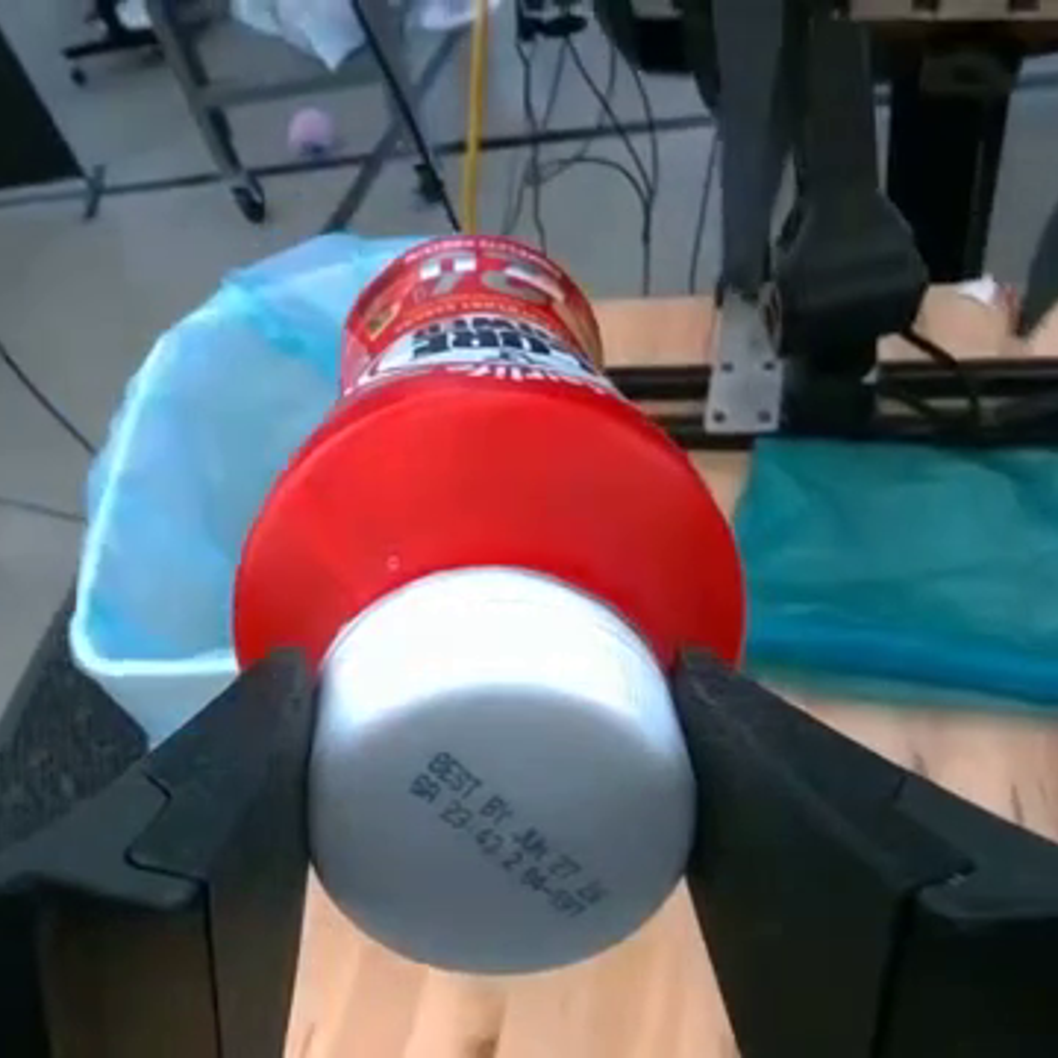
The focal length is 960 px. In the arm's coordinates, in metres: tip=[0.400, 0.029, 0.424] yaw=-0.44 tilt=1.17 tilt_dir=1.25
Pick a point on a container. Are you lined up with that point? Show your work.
Container: pixel (477, 601)
Where the gripper would land, going straight down: (502, 706)
Gap right in the picture ≈ 0.002 m
Gap up in the picture ≈ -0.002 m
Picture right, in the arm's axes = (cos(yaw), sin(yaw)) = (cos(-0.44), sin(-0.44)) = (0.905, -0.426)
Picture up, in the arm's axes = (-sin(yaw), cos(yaw)) = (0.426, 0.905)
Move = gap right × picture right + gap up × picture up = 0.002 × (0.905, -0.426) + (-0.002) × (0.426, 0.905) = (0.001, -0.003) m
Goal = tip + move = (0.400, 0.029) + (0.001, -0.003) = (0.401, 0.026) m
Distance to move = √(0.001² + (-0.003)²) = 0.003 m
Lined up (within 0.02 m)? 0.003 < 0.02, so yes
